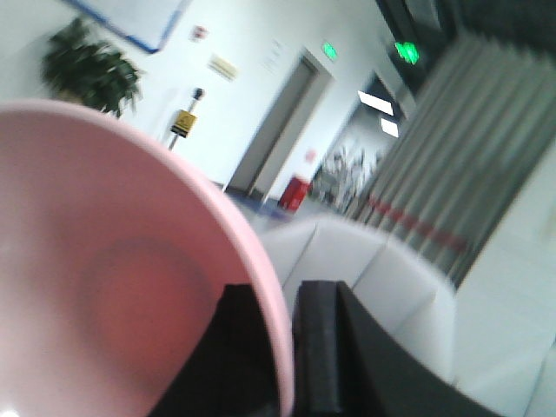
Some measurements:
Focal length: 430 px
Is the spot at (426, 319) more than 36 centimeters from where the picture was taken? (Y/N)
Y
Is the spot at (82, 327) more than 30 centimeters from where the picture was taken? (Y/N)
N
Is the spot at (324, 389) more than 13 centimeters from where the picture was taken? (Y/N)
N
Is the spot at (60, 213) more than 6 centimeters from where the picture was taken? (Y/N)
Y
